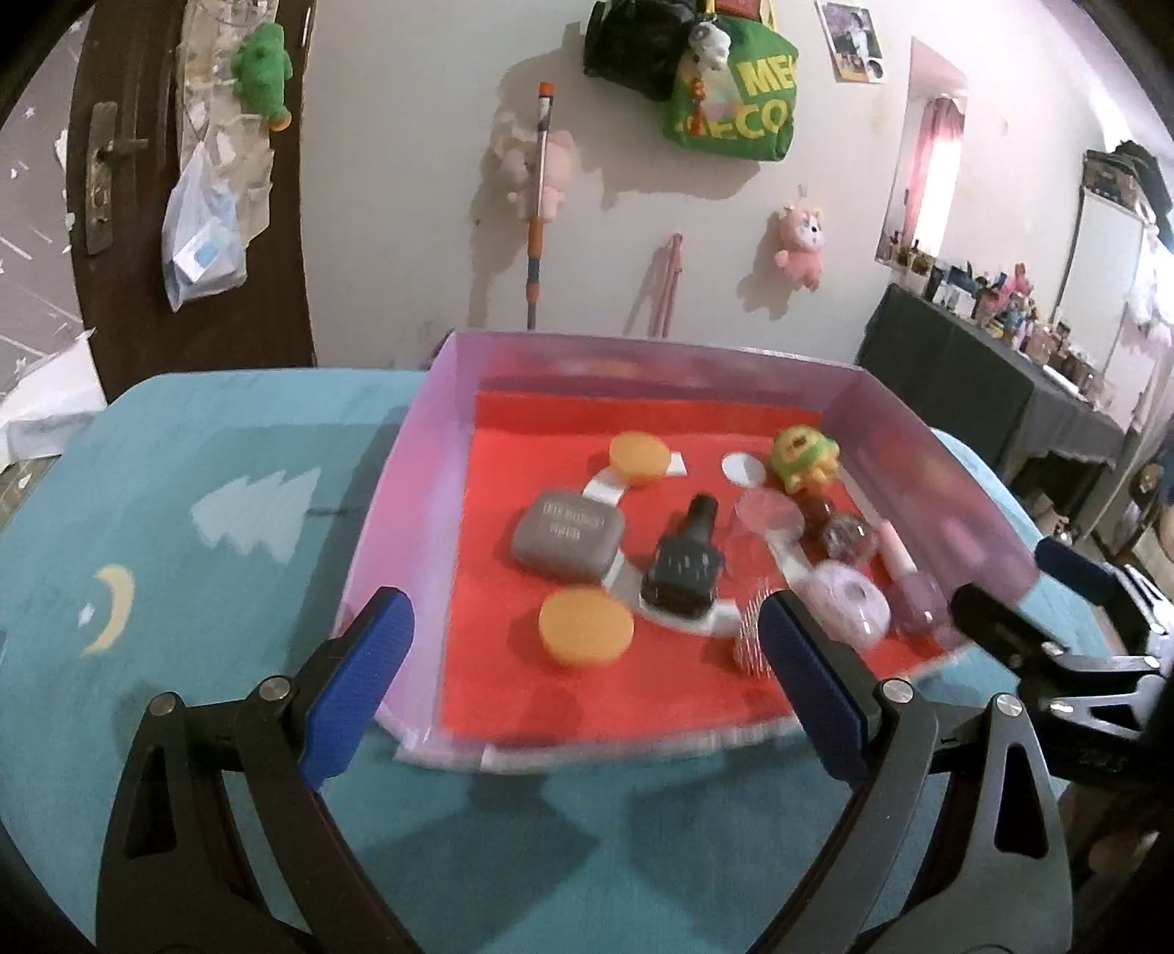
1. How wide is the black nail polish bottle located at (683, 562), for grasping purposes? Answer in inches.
1.3 in.
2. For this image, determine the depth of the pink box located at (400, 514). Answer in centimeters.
16.7 cm.
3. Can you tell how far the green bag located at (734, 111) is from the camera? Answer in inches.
29.4 in.
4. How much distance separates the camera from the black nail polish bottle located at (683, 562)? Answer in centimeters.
19.7 cm.
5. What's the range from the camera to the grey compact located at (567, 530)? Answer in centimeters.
20.9 cm.
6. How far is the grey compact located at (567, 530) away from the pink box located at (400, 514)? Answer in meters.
0.078 m.
